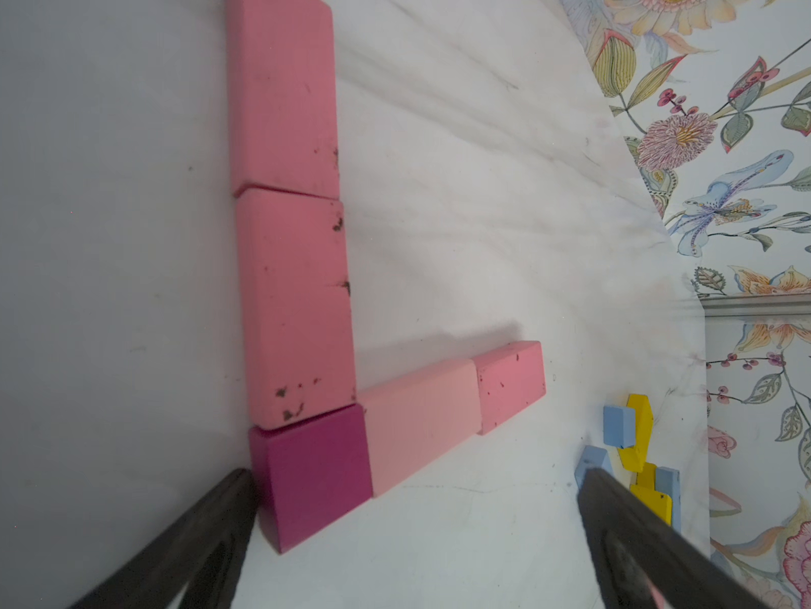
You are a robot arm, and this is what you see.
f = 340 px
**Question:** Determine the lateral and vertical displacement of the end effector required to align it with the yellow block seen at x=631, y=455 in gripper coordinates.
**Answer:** Right 0.183 metres / down 0.159 metres

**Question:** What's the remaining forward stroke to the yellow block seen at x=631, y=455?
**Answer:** About 0.143 metres

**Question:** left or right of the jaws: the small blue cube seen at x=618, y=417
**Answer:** Right

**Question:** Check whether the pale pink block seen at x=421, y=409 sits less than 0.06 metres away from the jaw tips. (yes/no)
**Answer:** Yes

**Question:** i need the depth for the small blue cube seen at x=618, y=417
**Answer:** About 0.277 metres

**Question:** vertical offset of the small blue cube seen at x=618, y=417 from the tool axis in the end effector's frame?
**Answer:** Down 0.119 metres

